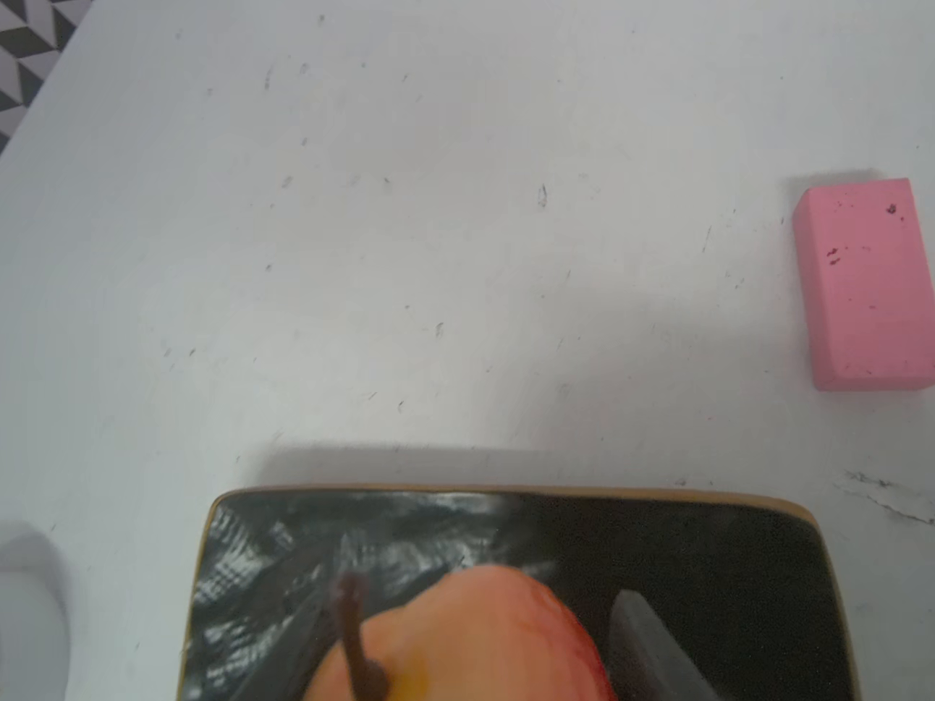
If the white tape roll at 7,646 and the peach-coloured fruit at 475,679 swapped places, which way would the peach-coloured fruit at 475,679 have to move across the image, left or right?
left
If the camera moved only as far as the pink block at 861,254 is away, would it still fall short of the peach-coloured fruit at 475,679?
no
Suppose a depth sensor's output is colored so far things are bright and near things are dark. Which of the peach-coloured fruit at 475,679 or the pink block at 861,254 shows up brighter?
the pink block
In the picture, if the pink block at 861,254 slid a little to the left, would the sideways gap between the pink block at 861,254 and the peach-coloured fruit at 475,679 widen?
no
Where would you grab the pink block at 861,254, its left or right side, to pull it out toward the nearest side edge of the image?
right
